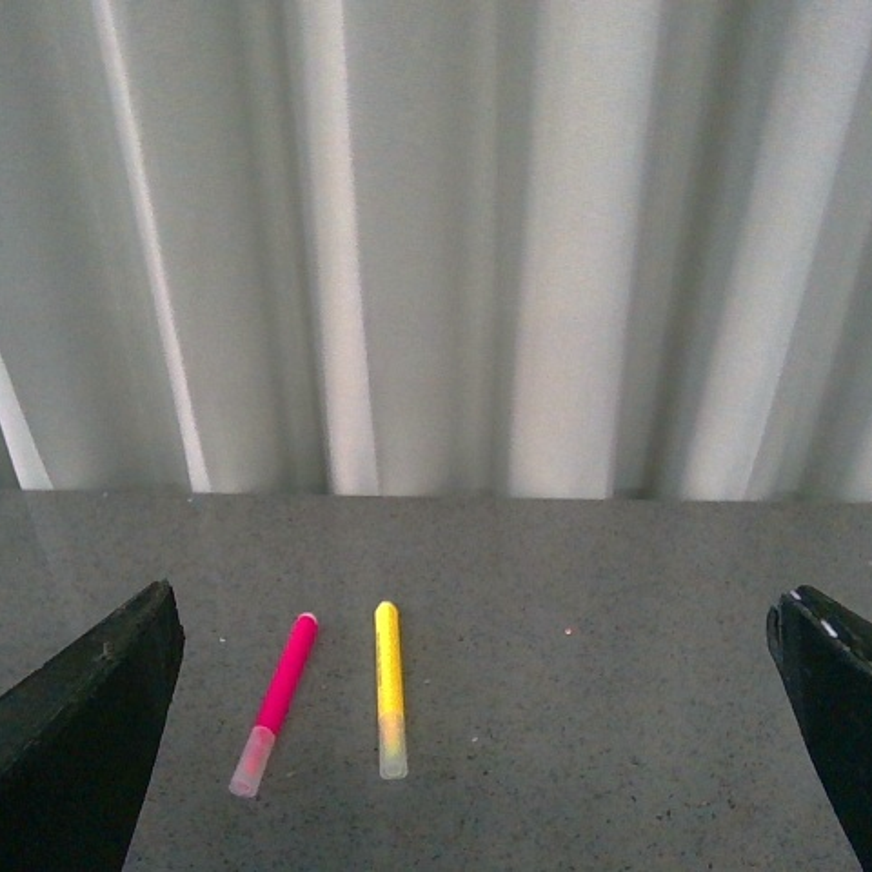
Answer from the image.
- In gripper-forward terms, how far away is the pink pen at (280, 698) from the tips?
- For the fingertips to be even with the pink pen at (280, 698), the arm must advance 9.0 inches.
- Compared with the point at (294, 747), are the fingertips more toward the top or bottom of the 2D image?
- The fingertips are nearer the top of the 2D image than the point at (294, 747).
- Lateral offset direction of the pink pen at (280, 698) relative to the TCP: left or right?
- With respect to the fingers, the pink pen at (280, 698) is located on the left.
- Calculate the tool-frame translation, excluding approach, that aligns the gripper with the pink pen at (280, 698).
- Aligning the claw with the pink pen at (280, 698) in the gripper's frame takes 3.4 inches left and 11.3 inches down.
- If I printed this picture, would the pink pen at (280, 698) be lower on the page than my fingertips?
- Yes.
